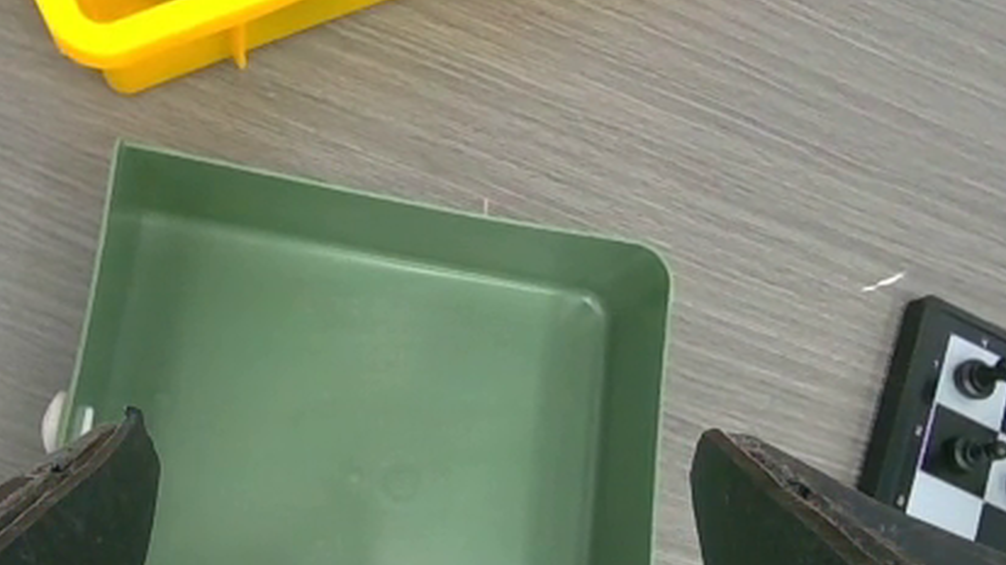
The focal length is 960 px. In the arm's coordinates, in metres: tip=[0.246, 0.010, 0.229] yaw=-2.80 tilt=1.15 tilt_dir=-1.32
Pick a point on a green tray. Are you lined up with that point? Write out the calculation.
Green tray: at (395, 398)
Where the gripper would land if it went straight down: (321, 537)
Gap right in the image: about 0.026 m
Gap up in the image: about 0.052 m
Image right, in the arm's axes = (cos(yaw), sin(yaw)) = (cos(-2.80), sin(-2.80)) = (-0.942, -0.335)
Image up, in the arm's axes = (-sin(yaw), cos(yaw)) = (0.335, -0.942)
Move = gap right * image right + gap up * image up = 0.026 * (-0.942, -0.335) + 0.052 * (0.335, -0.942) = (-0.007, -0.058) m
New position = tip + move = (0.246, 0.010) + (-0.007, -0.058) = (0.239, -0.048) m
Length of the move = sqrt((-0.007)^2 + (-0.058)^2) = 0.058 m
Lined up (within 0.02 m)? 0.058 >= 0.02, so no
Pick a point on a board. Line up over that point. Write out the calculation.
Board: at (912, 471)
Where the gripper would land if it went straight down: (321, 537)
Gap right in the image: about 0.239 m
Gap up in the image: about 0.028 m
Image right, in the arm's axes = (cos(yaw), sin(yaw)) = (cos(-2.80), sin(-2.80)) = (-0.942, -0.335)
Image up, in the arm's axes = (-sin(yaw), cos(yaw)) = (0.335, -0.942)
Move = gap right * image right + gap up * image up = 0.239 * (-0.942, -0.335) + 0.028 * (0.335, -0.942) = (-0.216, -0.106) m
New position = tip + move = (0.246, 0.010) + (-0.216, -0.106) = (0.030, -0.096) m
Length of the move = sqrt((-0.216)^2 + (-0.106)^2) = 0.241 m
Lined up before moving (within 0.02 m)? 0.241 >= 0.02, so no
